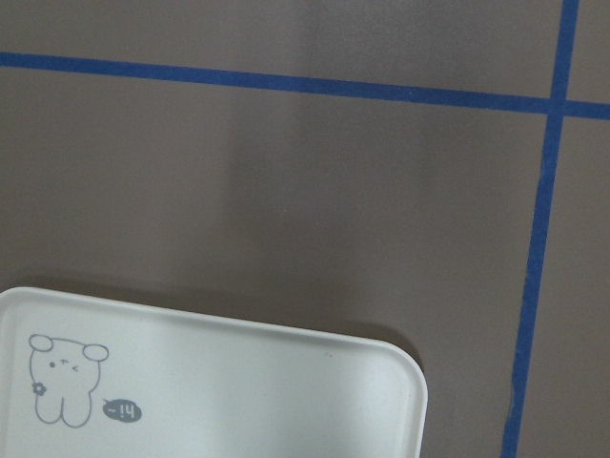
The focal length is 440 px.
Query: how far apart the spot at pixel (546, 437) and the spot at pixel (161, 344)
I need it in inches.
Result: 10.4 in
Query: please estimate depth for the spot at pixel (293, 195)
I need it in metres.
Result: 0.296 m
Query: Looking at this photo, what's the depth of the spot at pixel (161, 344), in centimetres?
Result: 30.6 cm
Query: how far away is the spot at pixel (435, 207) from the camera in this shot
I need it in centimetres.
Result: 28.8 cm
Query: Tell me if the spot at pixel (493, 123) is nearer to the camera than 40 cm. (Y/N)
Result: Y
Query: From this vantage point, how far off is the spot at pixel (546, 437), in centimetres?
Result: 28.7 cm
